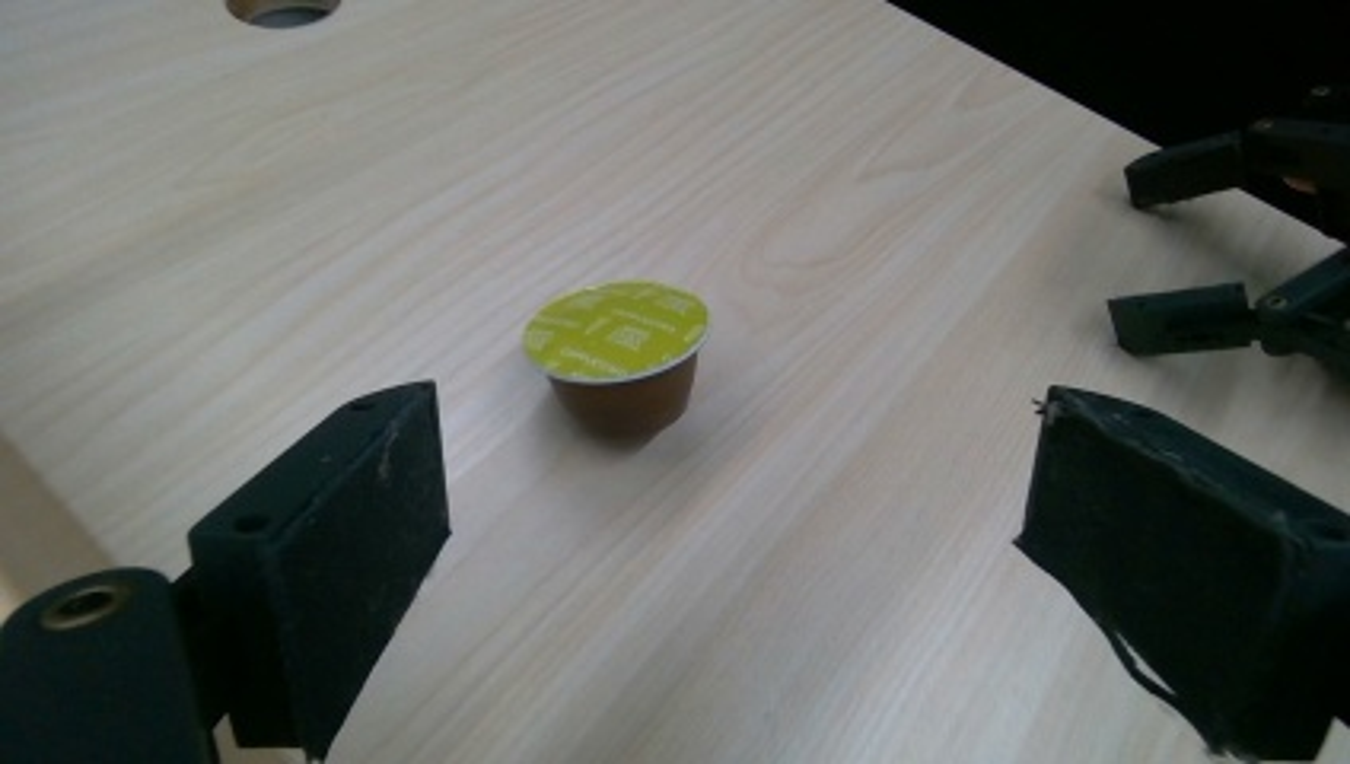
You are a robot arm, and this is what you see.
(1) Judging by the image, how wide do you think the round yellow-green foil-topped capsule located at column 616, row 335 is? Tell me briefly.
Solution: I'd estimate 5.0 cm.
(2) please estimate depth for the round yellow-green foil-topped capsule located at column 616, row 335
Tell me briefly.
Solution: Approximately 19.4 cm.
